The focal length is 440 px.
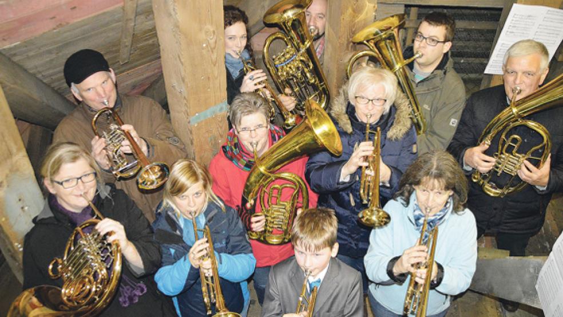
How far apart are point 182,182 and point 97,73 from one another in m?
1.15

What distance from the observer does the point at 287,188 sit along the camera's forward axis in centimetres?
359

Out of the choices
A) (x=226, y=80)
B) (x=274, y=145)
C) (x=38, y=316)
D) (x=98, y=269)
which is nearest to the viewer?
(x=38, y=316)

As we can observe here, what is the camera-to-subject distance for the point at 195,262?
287cm

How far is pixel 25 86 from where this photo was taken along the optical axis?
3713 mm

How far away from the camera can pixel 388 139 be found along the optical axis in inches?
133

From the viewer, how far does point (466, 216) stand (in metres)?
3.04

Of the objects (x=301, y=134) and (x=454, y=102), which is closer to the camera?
(x=301, y=134)

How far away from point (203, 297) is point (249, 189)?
0.86 meters

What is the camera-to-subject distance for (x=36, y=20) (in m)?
3.15

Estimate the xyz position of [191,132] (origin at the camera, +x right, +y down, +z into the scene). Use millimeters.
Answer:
(-732, -212, 3537)

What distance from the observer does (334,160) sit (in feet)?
11.3

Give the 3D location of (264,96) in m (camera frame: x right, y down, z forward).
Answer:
(-0.15, -0.55, 3.90)

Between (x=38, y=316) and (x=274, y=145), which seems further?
(x=274, y=145)

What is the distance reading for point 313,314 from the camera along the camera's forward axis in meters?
2.92

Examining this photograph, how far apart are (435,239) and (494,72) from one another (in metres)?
2.56

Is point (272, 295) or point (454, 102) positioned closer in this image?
point (272, 295)

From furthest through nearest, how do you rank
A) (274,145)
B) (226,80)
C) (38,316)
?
(226,80), (274,145), (38,316)

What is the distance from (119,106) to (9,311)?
5.85 ft

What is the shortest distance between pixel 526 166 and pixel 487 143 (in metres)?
0.34

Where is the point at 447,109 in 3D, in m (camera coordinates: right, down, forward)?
(1.46, -0.44, 3.83)

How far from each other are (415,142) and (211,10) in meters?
1.87

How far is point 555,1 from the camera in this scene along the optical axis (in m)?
4.36
